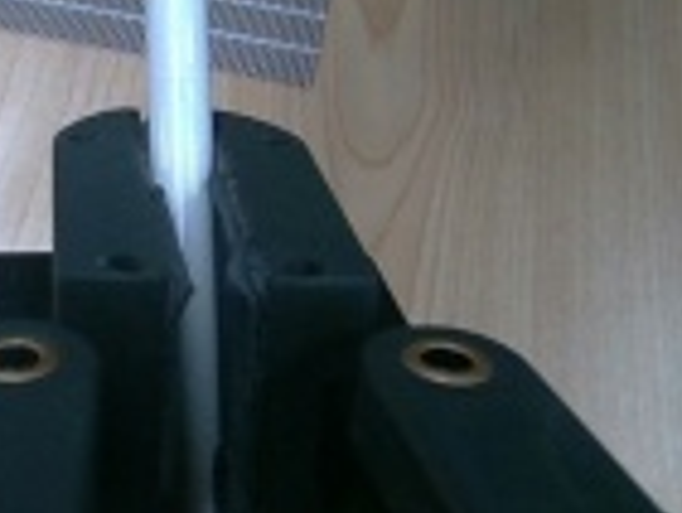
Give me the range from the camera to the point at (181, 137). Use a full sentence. Seen from the camera, the point at (181, 137) lies at a depth of 10.2 centimeters.
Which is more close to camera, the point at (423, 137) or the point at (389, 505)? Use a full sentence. Of the point at (423, 137) and the point at (389, 505), the shallower in depth is the point at (389, 505).
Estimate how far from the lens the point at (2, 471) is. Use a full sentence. From the lens, the point at (2, 471) is about 6.4 centimeters away.
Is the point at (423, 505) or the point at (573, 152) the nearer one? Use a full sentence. In the comparison between the point at (423, 505) and the point at (573, 152), the closer to the camera is the point at (423, 505).
